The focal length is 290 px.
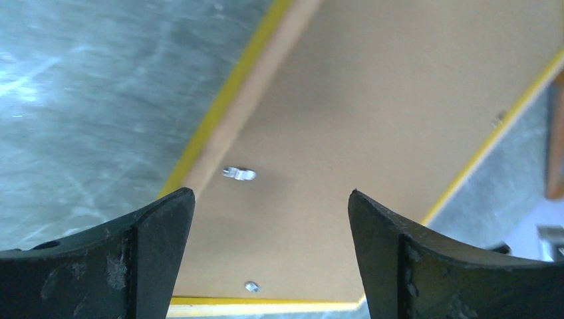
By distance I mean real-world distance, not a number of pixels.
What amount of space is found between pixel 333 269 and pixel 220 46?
0.287m

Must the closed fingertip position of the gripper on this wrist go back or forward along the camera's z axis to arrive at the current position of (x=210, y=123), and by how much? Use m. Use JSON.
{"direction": "forward", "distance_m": 0.032}

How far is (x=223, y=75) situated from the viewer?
0.559 ft

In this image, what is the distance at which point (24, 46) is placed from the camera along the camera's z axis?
123 mm

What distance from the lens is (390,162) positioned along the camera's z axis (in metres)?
0.295

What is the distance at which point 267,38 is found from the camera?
17.1 centimetres

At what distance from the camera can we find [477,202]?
48.2 cm

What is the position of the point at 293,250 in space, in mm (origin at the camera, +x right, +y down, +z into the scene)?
(13, 91, 291)

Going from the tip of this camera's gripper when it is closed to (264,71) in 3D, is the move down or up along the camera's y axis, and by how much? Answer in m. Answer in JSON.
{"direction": "up", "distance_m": 0.074}

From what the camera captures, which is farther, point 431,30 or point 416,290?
point 431,30

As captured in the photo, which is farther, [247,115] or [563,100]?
[563,100]

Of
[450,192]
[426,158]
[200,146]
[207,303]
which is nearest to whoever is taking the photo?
[200,146]

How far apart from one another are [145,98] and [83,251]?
10.8cm

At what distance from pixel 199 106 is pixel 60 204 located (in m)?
0.097

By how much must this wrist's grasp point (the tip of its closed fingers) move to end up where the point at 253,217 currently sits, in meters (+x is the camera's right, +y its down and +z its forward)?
(-0.018, 0.030, 0.093)

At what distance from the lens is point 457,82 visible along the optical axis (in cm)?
28.2

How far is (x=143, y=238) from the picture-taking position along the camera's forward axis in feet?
0.313

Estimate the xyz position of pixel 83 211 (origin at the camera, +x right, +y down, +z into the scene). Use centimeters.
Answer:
(-11.9, 3.0, 17.1)

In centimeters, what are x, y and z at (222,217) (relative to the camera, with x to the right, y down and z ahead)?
(-4.6, 4.4, 22.7)

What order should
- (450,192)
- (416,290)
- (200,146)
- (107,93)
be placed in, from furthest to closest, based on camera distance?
(450,192)
(200,146)
(107,93)
(416,290)

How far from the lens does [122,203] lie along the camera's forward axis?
0.592 feet

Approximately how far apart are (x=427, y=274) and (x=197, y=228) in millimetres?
182

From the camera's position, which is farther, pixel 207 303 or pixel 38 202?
pixel 207 303

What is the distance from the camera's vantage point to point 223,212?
22.4 cm

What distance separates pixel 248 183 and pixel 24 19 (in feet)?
0.498

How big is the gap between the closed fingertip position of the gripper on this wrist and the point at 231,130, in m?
0.063

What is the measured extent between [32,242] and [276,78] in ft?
0.579
